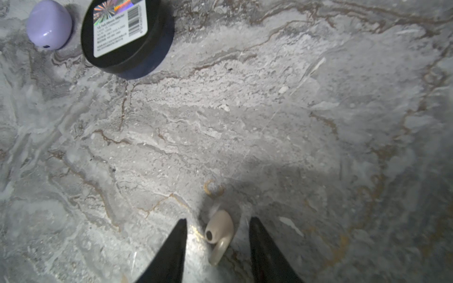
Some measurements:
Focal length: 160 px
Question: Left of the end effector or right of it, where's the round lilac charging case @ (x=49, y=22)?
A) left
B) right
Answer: A)

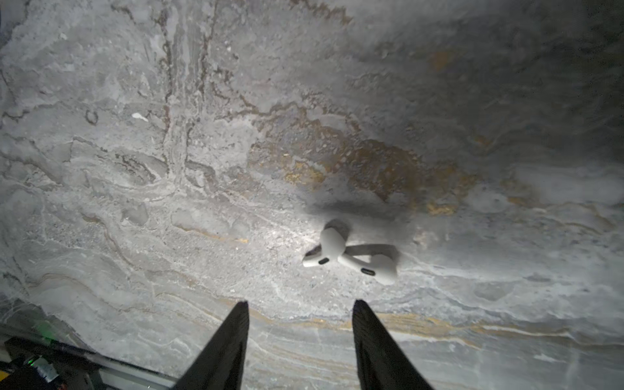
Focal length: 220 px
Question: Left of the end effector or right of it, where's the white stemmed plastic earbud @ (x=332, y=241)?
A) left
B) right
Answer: B)

